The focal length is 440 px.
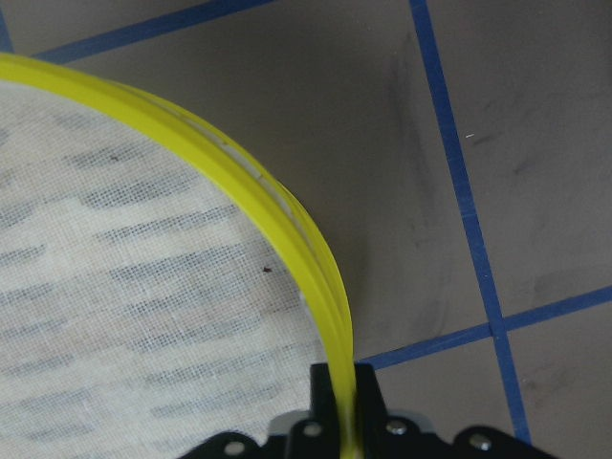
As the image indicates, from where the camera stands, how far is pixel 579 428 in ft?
0.973

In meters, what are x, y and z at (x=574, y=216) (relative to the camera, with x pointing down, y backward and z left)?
(-0.006, -0.279, -0.166)

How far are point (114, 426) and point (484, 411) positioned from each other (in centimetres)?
23.1

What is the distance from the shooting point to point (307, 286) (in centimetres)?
12.6

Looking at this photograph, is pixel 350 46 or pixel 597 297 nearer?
pixel 350 46

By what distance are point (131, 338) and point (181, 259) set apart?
3.8 centimetres

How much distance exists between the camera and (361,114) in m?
0.268

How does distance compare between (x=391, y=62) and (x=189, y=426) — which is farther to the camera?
(x=391, y=62)

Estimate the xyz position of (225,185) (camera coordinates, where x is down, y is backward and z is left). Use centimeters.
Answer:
(-1.1, -11.8, 2.3)

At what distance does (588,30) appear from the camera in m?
0.266

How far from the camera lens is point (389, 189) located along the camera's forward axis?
27.4 cm

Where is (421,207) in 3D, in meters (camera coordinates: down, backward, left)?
(-0.012, -0.275, -0.068)

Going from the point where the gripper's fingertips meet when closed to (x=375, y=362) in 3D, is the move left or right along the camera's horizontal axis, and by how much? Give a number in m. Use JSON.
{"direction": "right", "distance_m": 0.030}

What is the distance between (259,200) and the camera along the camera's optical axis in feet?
0.394

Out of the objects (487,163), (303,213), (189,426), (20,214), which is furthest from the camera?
(487,163)

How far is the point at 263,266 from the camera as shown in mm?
155

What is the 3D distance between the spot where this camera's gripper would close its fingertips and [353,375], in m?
0.029

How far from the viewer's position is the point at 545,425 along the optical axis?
11.63 inches

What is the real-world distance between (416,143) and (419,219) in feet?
0.153

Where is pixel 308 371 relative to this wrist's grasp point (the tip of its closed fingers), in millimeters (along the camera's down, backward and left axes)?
(-7, -3, 12)

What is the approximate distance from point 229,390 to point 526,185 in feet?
0.707

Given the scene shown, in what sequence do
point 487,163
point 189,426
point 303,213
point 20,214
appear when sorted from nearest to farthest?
point 20,214 → point 189,426 → point 303,213 → point 487,163

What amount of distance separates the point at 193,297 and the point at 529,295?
22.2 centimetres

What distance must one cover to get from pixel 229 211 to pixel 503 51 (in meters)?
0.210

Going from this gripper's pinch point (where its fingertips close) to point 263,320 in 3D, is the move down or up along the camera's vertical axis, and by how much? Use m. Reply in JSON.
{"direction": "up", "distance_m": 0.026}

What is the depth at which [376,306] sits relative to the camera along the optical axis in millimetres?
282
